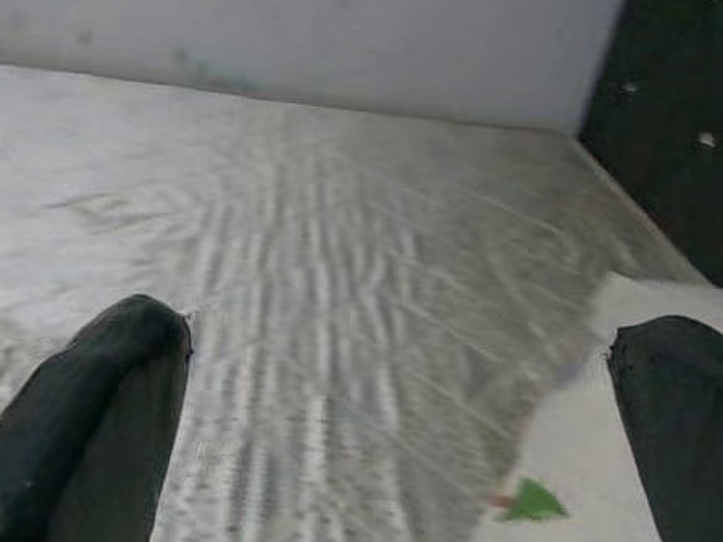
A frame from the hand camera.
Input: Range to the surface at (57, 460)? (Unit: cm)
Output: 6.0
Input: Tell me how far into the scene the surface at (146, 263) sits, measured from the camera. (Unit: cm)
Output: 77.9
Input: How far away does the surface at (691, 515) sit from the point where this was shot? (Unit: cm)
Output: 8.2
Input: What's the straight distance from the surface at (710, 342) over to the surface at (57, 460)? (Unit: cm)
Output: 8.0
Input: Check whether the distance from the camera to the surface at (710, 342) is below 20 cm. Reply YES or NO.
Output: YES.
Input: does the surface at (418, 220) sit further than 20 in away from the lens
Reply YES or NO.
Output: YES.
